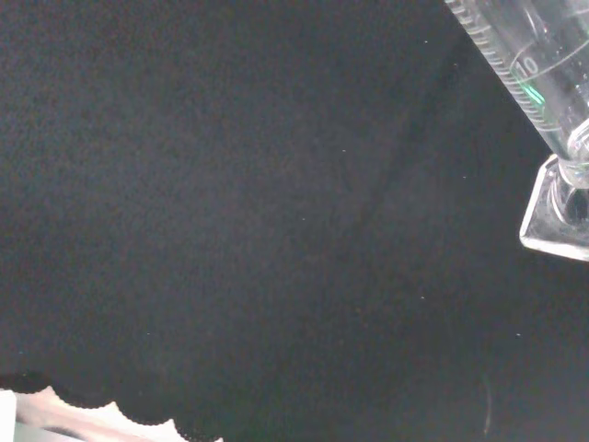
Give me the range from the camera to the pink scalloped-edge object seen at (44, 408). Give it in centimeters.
33.0 centimeters.
